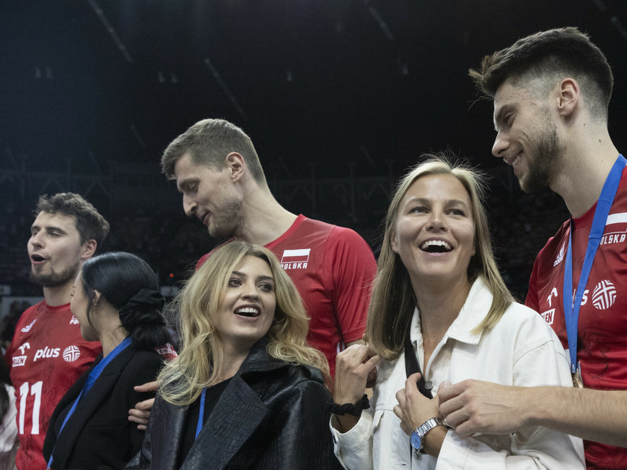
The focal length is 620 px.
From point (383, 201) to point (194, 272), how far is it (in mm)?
17183

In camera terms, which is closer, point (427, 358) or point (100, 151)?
point (427, 358)

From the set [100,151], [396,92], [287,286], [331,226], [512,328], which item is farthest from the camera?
[100,151]

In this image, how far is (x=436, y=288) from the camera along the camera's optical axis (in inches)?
69.1

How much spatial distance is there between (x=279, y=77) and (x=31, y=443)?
12.6 m

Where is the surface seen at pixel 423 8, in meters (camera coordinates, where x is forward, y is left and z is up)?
(11.94, -2.13, 4.37)

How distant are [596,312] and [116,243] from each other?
58.0ft

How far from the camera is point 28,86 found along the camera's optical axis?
49.5 feet

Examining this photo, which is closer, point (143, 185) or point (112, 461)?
point (112, 461)

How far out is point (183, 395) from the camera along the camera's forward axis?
2222mm

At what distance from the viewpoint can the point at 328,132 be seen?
57.8 feet

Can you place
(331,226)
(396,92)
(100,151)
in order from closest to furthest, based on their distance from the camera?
(331,226), (396,92), (100,151)

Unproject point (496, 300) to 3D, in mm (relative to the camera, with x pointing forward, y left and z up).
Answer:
(1655, -492, -175)

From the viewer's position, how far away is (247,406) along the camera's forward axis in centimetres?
201

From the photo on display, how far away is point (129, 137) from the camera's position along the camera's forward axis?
18.4 meters

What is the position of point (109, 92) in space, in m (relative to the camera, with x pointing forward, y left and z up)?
(15.82, 5.12, 3.59)

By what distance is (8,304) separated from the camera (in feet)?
47.0

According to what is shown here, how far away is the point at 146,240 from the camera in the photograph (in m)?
18.7

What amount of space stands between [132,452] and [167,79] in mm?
13758

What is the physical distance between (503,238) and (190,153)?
16.9 metres

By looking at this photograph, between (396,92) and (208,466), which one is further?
(396,92)

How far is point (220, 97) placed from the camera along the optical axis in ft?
52.6

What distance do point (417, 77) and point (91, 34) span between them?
726cm
